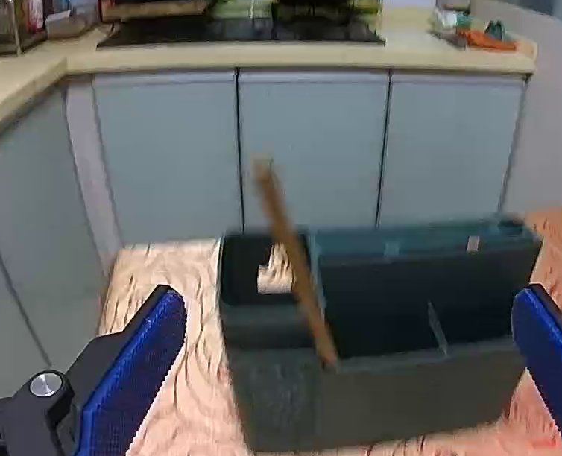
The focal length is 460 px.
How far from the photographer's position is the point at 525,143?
3.578ft

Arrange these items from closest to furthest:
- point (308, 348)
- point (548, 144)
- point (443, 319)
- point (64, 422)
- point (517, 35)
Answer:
point (64, 422) < point (308, 348) < point (443, 319) < point (548, 144) < point (517, 35)

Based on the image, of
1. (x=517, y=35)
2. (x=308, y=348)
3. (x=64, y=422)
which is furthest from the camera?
(x=517, y=35)

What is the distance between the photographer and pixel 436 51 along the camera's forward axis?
1.038 meters

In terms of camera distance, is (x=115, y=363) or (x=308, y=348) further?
(x=308, y=348)

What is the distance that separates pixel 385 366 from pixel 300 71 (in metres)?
0.886

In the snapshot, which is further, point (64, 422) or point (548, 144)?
point (548, 144)

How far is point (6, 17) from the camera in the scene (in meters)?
0.993

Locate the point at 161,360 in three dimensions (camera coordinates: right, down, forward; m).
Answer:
(-0.030, 0.033, 0.108)

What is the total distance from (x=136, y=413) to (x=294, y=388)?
195 mm

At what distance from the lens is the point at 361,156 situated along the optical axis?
1.154 m

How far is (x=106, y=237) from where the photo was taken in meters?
1.281

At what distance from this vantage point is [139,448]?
0.331 meters

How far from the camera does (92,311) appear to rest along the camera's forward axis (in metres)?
1.242

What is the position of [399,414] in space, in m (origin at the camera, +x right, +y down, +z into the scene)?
(0.080, 0.135, 0.302)

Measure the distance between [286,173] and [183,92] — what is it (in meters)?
0.336

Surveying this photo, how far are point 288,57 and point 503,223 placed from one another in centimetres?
83.0

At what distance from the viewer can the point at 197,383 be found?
1.277 feet

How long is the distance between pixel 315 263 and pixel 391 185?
0.984m

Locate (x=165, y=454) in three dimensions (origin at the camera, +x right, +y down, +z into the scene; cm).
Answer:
(-9.6, 18.1, 32.8)

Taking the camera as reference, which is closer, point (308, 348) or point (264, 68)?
point (308, 348)

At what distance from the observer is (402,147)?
1.144 metres

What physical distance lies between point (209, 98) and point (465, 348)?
3.025 ft
